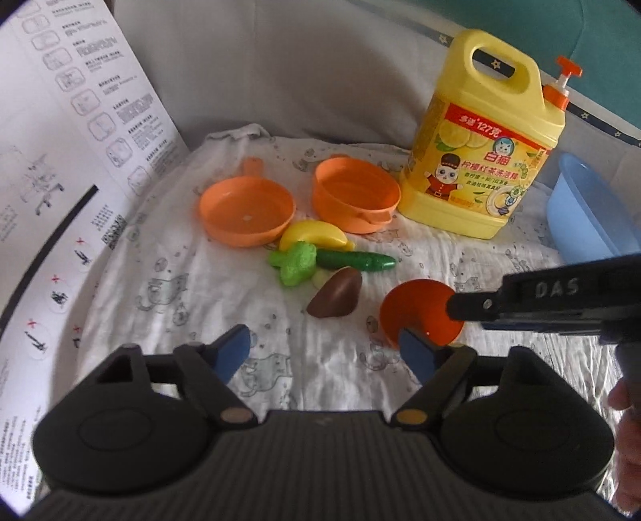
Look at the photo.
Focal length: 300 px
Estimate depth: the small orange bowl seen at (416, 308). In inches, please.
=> 8 inches
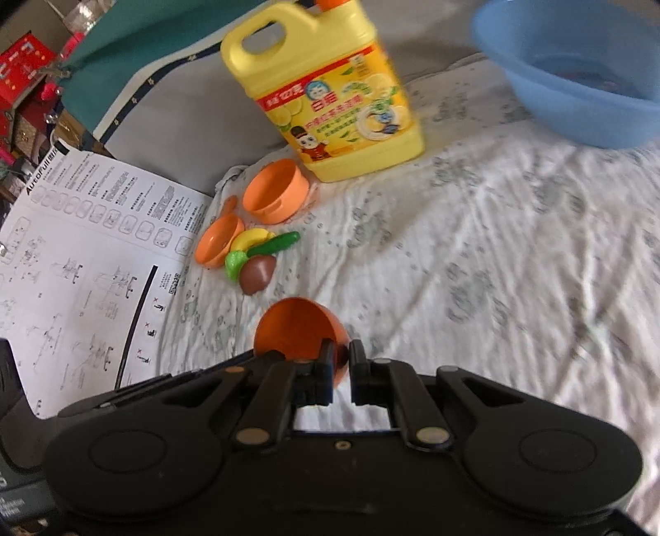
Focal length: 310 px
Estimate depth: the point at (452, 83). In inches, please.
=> 13 inches
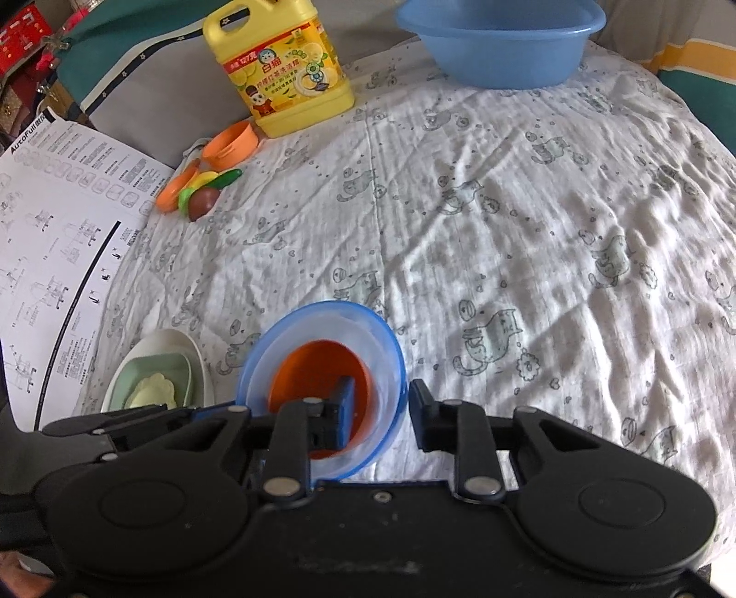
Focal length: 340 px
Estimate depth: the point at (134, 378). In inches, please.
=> 11 inches
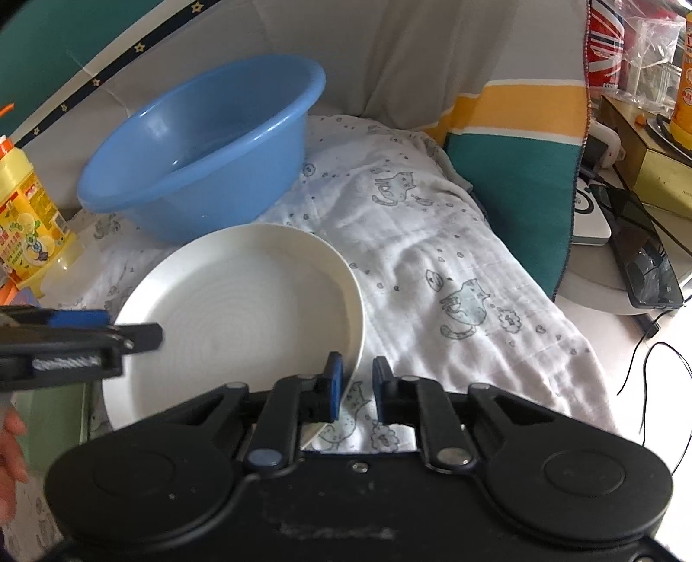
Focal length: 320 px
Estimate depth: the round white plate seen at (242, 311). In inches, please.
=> 7 inches
